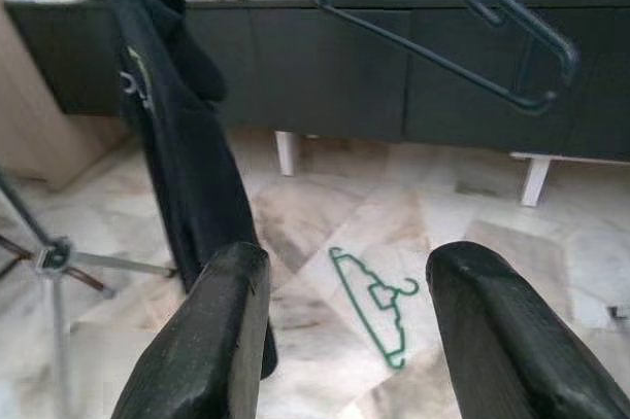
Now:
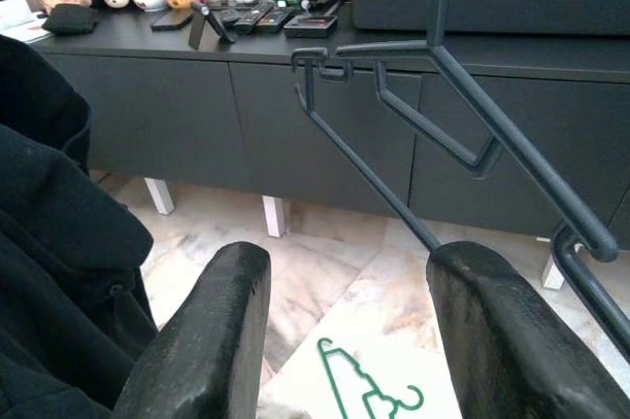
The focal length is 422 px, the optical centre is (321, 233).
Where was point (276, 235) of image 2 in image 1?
[289, 174]
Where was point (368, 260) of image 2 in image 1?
[370, 191]
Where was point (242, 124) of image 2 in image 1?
[261, 64]
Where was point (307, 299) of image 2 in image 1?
[318, 220]
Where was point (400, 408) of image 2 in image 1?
[399, 294]
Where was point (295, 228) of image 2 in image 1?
[305, 168]
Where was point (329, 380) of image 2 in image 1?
[340, 277]
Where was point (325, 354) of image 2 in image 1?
[335, 259]
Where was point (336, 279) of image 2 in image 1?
[343, 205]
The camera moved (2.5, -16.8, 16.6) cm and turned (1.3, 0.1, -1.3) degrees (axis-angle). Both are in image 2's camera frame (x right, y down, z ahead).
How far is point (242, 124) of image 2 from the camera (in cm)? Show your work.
Match in image 1: (261, 64)
Lens distortion: small
With the camera's turn undone = (261, 64) rotated by (-1.3, -0.1, 1.3) degrees = (264, 74)
Disparity in y = 74 − 124 = -50 px
Pixels from centre = 74 − 233 = -159 px
Depth = (focal length × move down − pixels from centre × move ahead) / disparity = (422 × (-16.8) − (-159) × 16.6) / (-50) = (-7089.6 − (-2639.4)) / (-50) = -4450.2 / (-50) = 89.0 cm
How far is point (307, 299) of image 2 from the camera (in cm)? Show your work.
Match in image 1: (318, 220)
Lens distortion: small
With the camera's turn undone = (318, 220) rotated by (-1.3, -0.1, 1.3) degrees = (317, 230)
Disparity in y = 230 − 299 = -69 px
Pixels from centre = 230 − 233 = -3 px
Depth = (focal length × move down − pixels from centre × move ahead) / disparity = (422 × (-16.8) − (-3) × 16.6) / (-69) = (-7089.6 − (-49.8)) / (-69) = -7039.8 / (-69) = 102.0 cm
